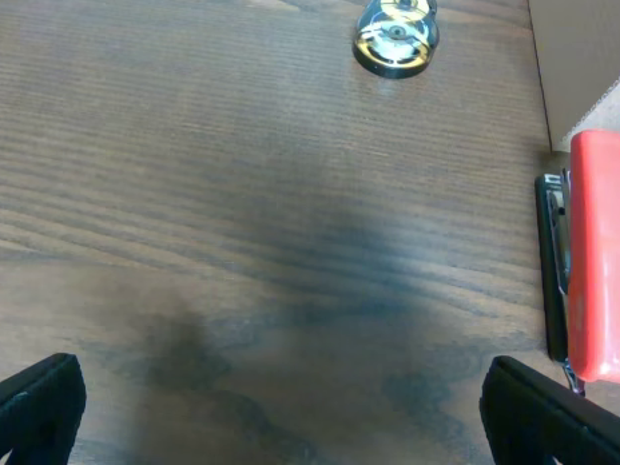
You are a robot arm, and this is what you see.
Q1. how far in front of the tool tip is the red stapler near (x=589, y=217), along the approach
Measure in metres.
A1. 0.078 metres more.

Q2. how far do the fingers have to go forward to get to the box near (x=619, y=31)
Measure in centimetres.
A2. About 13.0 centimetres along the axis.

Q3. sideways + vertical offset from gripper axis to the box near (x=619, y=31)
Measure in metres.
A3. It's 0.145 metres to the right and 0.066 metres up.

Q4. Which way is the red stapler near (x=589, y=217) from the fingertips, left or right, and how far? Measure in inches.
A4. Roughly 4.7 inches to the right.

